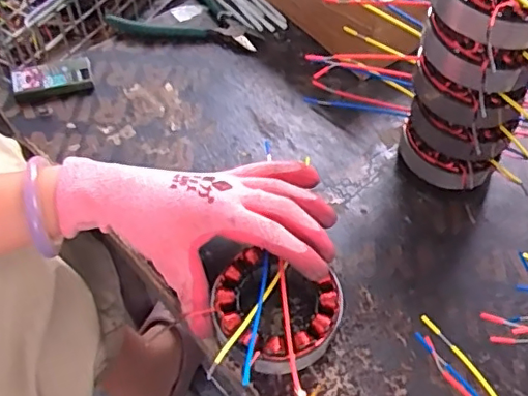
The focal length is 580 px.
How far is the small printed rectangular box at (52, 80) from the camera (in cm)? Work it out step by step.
Edges: (12, 89), (92, 73)
Actual span: about 7.5 cm
Apparent span = sqrt((92 - 12)^2 + (89 - 73)^2) = 82 px
Depth = focal length * actual span / apparent span = 580 * 7.5 / 82 = 53.0 cm
